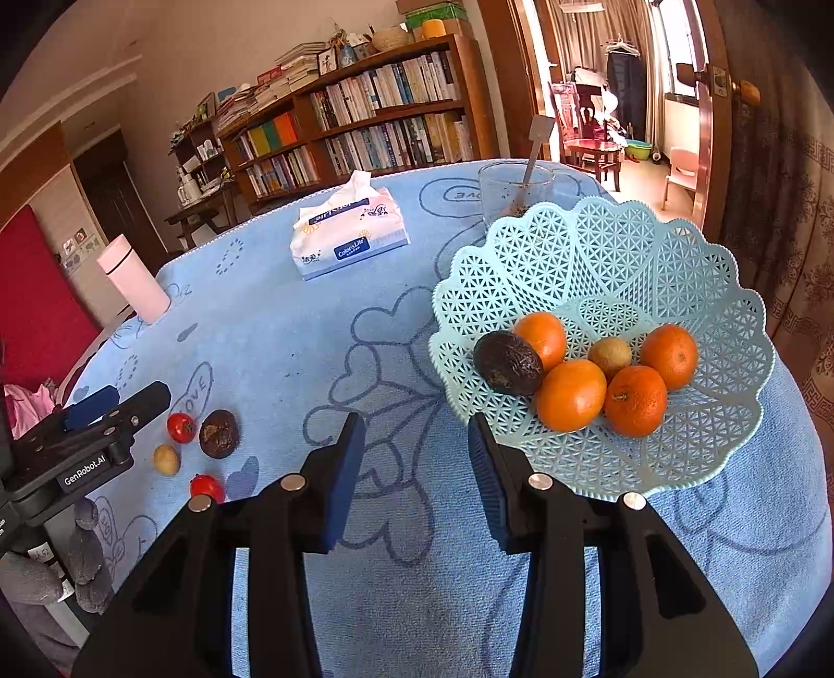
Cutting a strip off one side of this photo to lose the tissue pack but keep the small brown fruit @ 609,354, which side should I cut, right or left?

left

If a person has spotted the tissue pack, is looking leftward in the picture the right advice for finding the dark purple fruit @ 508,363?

no

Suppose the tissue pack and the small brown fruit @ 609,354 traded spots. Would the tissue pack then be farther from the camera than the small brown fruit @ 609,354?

no

